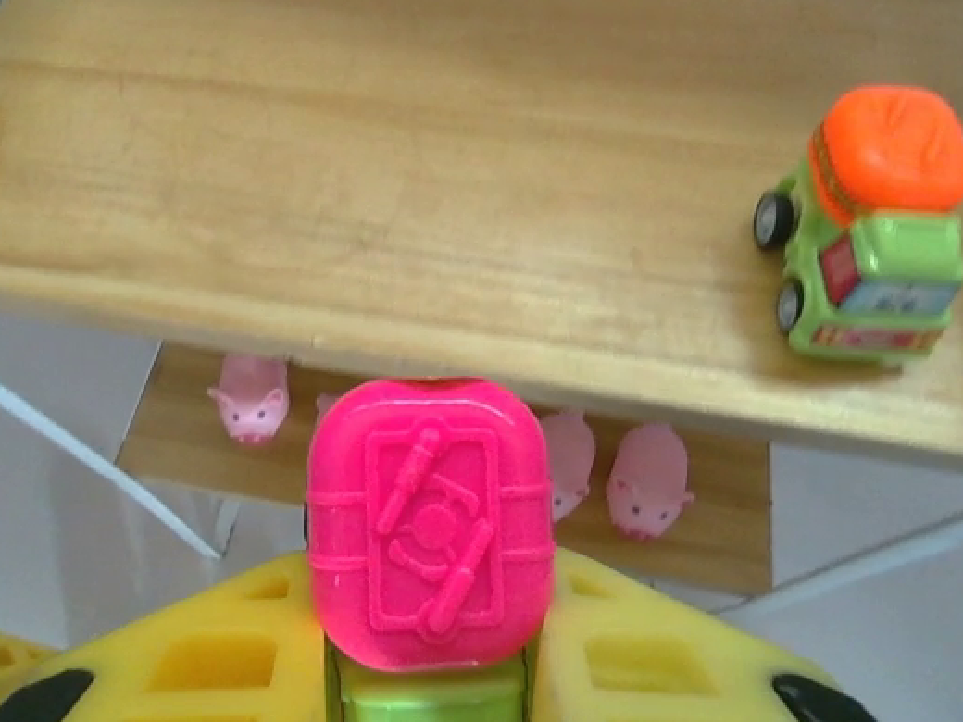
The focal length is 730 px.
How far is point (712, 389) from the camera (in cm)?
15.5
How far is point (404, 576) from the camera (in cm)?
6.8
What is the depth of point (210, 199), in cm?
18.1
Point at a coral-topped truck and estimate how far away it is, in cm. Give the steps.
Pixel: (865, 221)
Endpoints: (850, 357), (873, 88)
Span in the image = sqrt((873 - 850)**2 + (357 - 88)**2) = 270 px
Physical span ~ 5.5 cm
Depth = focal length * physical span / span in the image = 730 * 5.5 / 270 = 14.9 cm
